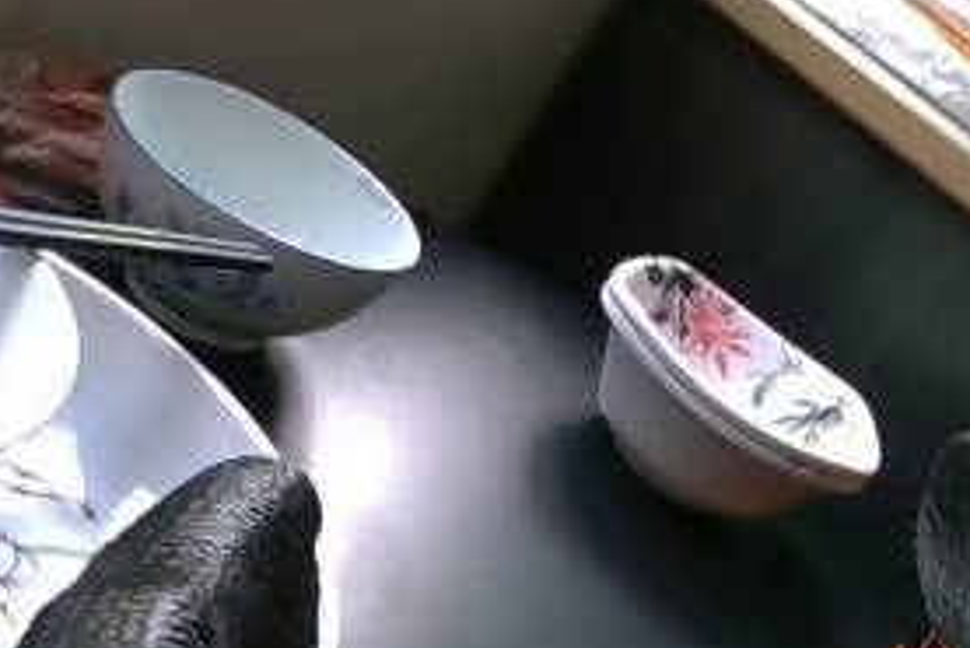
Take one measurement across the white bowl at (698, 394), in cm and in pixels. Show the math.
Actual size ≈ 10.3 cm
Opposite edges: (610, 327), (827, 493)
Size in the image = √((827 − 610)² + (493 − 327)²) = 273 px
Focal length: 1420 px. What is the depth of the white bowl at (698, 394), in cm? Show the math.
Distance from the camera = focal length × actual size ÷ size in the image = 1420 × 10.3 ÷ 273 = 53.6 cm
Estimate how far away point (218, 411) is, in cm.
34.9
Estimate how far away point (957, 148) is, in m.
0.710
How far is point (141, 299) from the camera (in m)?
0.442
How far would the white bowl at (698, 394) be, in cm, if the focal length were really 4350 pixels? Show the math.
Distance from the camera = focal length × actual size ÷ size in the image = 4350 × 10.3 ÷ 273 = 164.1 cm
